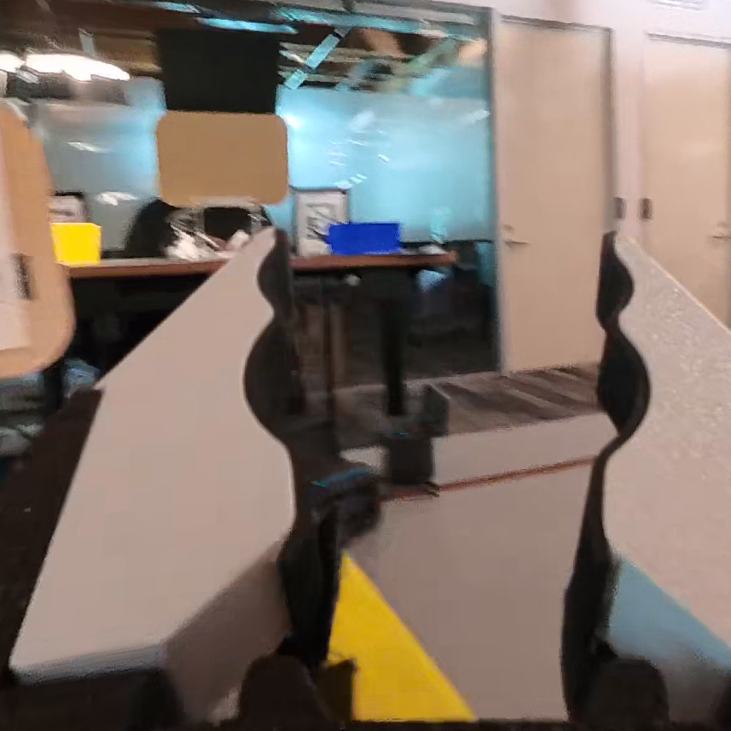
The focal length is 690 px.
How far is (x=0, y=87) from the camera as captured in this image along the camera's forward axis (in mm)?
1561

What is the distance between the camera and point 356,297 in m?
1.98

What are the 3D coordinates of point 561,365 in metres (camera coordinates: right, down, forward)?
(1.438, -0.021, 4.771)

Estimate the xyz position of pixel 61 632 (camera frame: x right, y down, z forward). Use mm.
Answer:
(-27, 24, 69)

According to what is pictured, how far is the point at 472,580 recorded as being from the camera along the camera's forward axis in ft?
1.68

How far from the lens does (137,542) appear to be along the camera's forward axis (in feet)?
0.25

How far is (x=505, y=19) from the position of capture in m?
4.25

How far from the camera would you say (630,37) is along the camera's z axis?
14.773ft

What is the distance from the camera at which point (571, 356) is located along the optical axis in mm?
4786

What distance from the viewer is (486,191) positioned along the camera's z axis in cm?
446.9

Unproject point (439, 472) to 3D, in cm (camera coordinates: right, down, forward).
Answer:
(8.7, 11.0, 74.4)

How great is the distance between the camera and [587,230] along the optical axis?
469.0cm

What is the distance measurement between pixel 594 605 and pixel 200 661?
0.135ft
